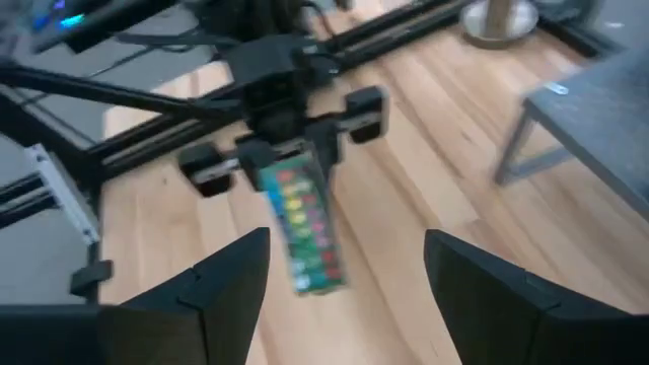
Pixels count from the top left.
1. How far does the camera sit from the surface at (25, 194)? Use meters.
0.530 meters
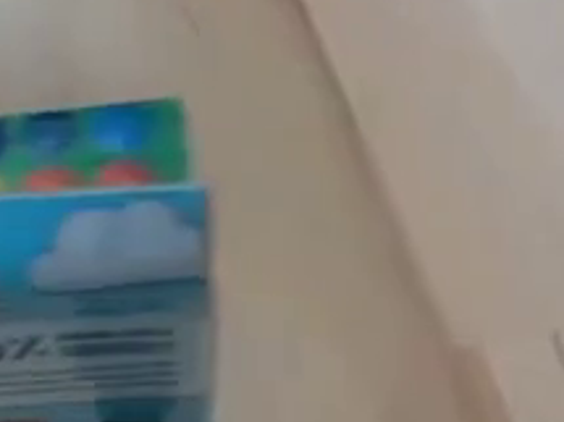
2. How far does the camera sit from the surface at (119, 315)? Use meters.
0.085 meters
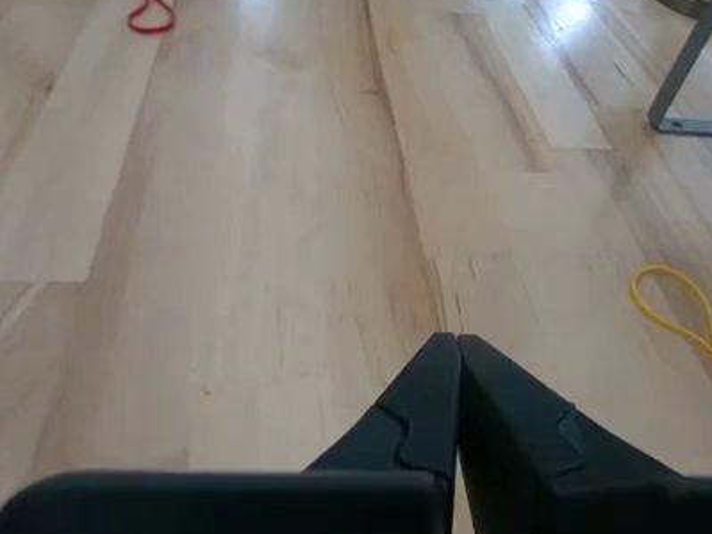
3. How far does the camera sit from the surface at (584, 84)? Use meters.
0.394 meters
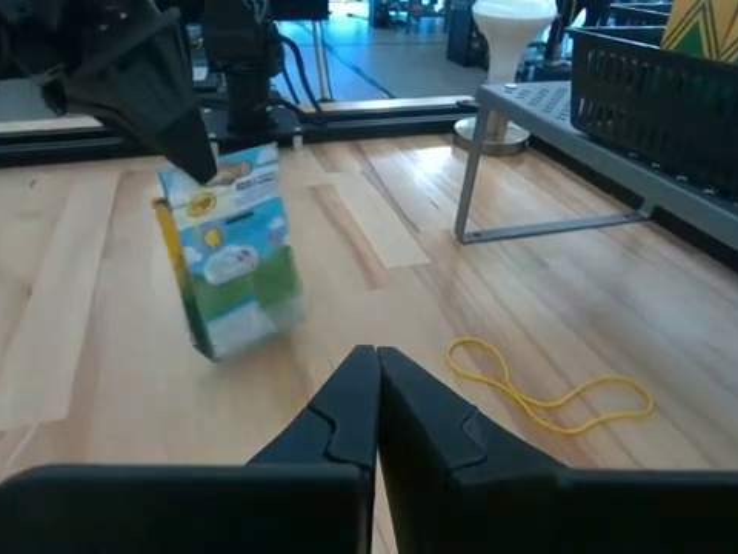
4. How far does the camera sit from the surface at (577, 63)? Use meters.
0.285 meters
